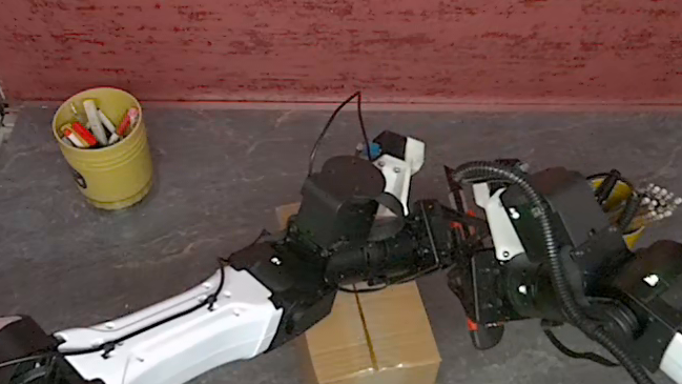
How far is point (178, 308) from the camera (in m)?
0.559
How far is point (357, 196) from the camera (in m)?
0.635
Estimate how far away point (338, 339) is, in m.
0.800
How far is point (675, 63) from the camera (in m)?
1.203
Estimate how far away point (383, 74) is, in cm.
121.7
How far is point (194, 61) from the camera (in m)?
1.198
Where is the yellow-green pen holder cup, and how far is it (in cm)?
(114, 169), 100.2 cm
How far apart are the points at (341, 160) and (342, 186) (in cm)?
4.0
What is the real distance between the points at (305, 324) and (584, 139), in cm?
73.4
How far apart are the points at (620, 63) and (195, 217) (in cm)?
70.1
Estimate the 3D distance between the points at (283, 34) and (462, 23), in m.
0.268
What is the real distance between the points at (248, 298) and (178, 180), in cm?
57.0
